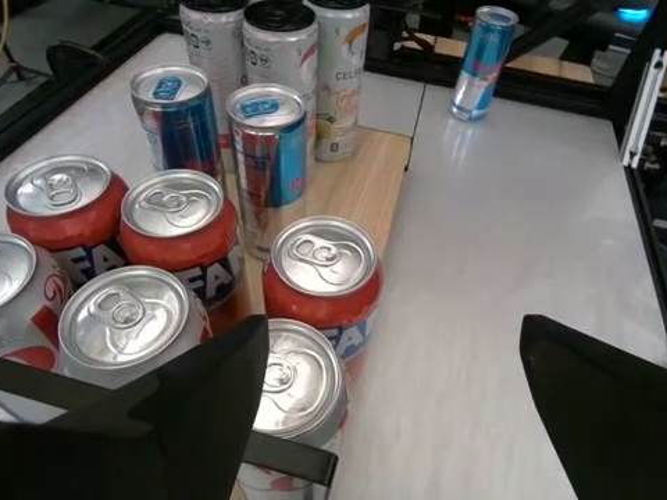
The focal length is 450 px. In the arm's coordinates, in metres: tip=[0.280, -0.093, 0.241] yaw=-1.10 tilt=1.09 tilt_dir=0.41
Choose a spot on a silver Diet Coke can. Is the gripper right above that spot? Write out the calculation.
Silver Diet Coke can: at (305, 400)
Going straight down, the gripper lands: below the picture
Gap right in the picture ≈ -0.019 m
Gap up in the picture ≈ 0.020 m
Picture right, in the arm's axes = (cos(yaw), sin(yaw)) = (cos(-1.10), sin(-1.10)) = (0.454, -0.891)
Picture up, in the arm's axes = (-sin(yaw), cos(yaw)) = (0.891, 0.454)
Move = gap right · picture right + gap up · picture up = -0.019 · (0.454, -0.891) + 0.020 · (0.891, 0.454) = (0.009, 0.026) m
Target = tip + move = (0.280, -0.093) + (0.009, 0.026) = (0.289, -0.067) m
Length of the move = √(0.009² + 0.026²) = 0.028 m
Lined up (within 0.02 m)? 0.028 ≥ 0.02, so no
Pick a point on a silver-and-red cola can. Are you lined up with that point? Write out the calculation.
Silver-and-red cola can: at (323, 272)
Going straight down, the gripper lands: below the picture
Gap right in the picture ≈ -0.015 m
Gap up in the picture ≈ 0.084 m
Picture right, in the arm's axes = (cos(yaw), sin(yaw)) = (cos(-1.10), sin(-1.10)) = (0.454, -0.891)
Picture up, in the arm's axes = (-sin(yaw), cos(yaw)) = (0.891, 0.454)
Move = gap right · picture right + gap up · picture up = -0.015 · (0.454, -0.891) + 0.084 · (0.891, 0.454) = (0.068, 0.052) m
Target = tip + move = (0.280, -0.093) + (0.068, 0.052) = (0.348, -0.041) m
Length of the move = √(0.068² + 0.052²) = 0.086 m
Lined up (within 0.02 m)? 0.086 ≥ 0.02, so no
